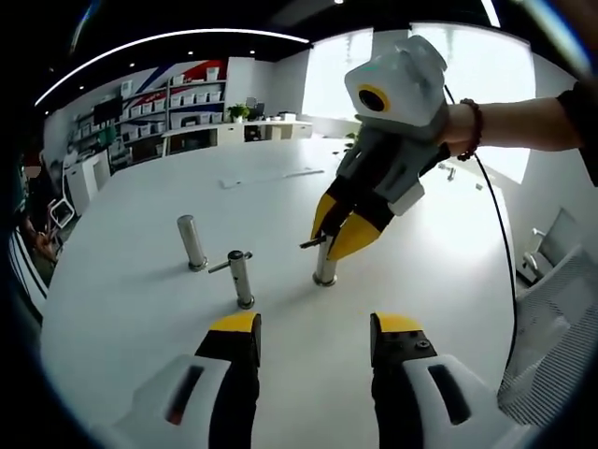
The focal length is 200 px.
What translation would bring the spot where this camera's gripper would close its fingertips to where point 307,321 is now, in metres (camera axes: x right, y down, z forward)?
(-0.007, 0.030, 0.058)

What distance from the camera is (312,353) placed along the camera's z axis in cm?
14.6

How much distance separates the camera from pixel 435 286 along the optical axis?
0.718ft

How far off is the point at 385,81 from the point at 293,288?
8.19 inches

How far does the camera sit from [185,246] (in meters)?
0.190

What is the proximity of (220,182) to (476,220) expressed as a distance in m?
0.709

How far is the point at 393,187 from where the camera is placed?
0.145m

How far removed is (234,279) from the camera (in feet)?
0.509

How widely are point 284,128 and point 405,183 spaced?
135.95 inches

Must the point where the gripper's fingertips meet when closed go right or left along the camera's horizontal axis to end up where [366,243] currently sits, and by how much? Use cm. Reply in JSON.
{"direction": "right", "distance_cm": 4.3}

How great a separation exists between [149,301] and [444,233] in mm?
496

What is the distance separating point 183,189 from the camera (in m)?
0.398

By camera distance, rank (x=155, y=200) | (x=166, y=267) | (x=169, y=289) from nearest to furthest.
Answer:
(x=169, y=289) < (x=166, y=267) < (x=155, y=200)

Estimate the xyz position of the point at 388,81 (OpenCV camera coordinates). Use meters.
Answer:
(0.052, -0.099, 0.100)

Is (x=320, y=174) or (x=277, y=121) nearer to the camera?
(x=320, y=174)

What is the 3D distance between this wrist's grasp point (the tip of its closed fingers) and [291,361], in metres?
0.060

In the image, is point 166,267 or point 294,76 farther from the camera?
point 294,76

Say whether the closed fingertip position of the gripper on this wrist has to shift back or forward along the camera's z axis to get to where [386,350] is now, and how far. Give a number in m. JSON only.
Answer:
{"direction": "back", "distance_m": 0.047}

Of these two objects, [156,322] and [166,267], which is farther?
[166,267]

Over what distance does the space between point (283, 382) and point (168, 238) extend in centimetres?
25.6

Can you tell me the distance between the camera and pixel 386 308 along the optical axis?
191mm

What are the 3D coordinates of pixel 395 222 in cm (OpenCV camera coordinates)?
(16.1, -1.1, 35.7)

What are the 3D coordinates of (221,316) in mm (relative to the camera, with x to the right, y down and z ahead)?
(-87, 86, 163)

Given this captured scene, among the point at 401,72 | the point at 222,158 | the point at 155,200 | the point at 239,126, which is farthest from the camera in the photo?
the point at 239,126

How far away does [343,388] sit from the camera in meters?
0.118

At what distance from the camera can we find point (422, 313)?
18.3cm

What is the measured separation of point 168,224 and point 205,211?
7.3 cm
